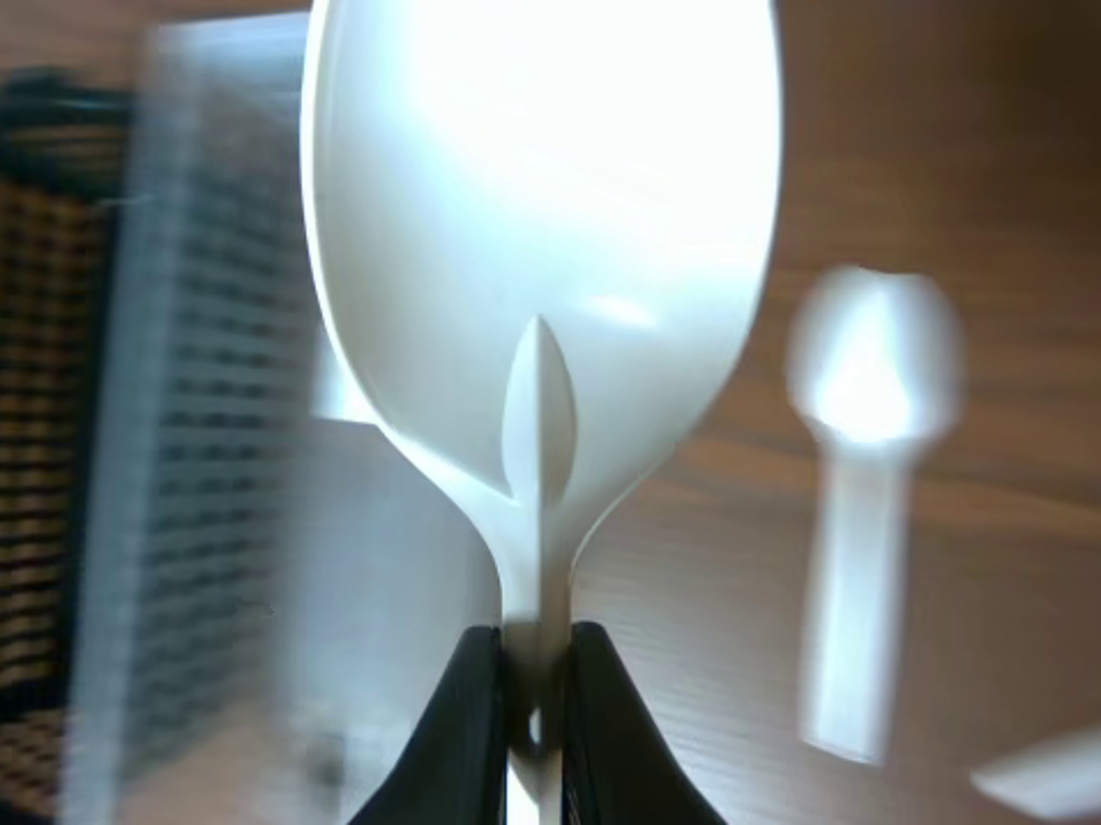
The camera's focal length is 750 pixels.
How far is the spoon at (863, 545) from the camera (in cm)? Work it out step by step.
Actual size: about 16.9 cm
Edge pixels: (852, 759), (879, 275)
Apparent size = sqrt((879 - 852)^2 + (759 - 275)^2) = 485 px
Distance from the camera = focal length * actual size / apparent size = 750 * 16.9 / 485 = 26.1 cm
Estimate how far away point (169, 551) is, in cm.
28.6
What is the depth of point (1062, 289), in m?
0.242
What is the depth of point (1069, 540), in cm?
23.8
